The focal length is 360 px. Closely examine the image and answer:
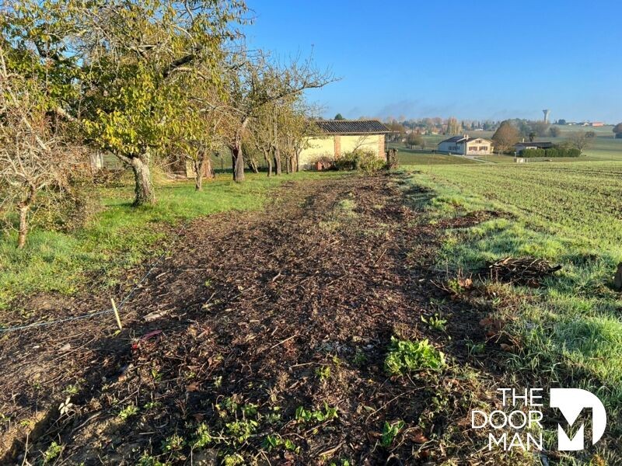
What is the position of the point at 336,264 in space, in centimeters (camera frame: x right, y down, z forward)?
(37, 46, 518)

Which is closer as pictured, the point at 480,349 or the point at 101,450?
the point at 101,450

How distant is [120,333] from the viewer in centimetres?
379

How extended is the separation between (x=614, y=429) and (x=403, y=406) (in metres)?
1.16

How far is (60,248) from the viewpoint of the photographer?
6.56m

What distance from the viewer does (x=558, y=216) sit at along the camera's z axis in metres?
8.78

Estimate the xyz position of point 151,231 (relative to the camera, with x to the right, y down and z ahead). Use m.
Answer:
(-3.69, -0.03, 8.22)

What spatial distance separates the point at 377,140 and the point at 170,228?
1244 inches

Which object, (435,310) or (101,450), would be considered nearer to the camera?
(101,450)

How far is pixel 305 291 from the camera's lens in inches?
168

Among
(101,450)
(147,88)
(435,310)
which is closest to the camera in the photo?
(101,450)

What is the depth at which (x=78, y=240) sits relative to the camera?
23.9 ft

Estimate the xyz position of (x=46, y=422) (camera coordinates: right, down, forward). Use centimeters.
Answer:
(-197, 141, 265)

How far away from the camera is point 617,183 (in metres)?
16.5

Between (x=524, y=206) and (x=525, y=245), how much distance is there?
633cm

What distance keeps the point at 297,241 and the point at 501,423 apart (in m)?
4.93

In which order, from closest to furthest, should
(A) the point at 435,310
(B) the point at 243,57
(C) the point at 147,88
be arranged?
(A) the point at 435,310
(C) the point at 147,88
(B) the point at 243,57

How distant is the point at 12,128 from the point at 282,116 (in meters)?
18.2

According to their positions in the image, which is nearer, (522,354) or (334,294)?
(522,354)

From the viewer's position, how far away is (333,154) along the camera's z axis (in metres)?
35.6

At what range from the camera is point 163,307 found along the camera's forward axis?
4.38 metres

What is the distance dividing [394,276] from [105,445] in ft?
11.3

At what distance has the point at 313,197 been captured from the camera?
45.3 ft
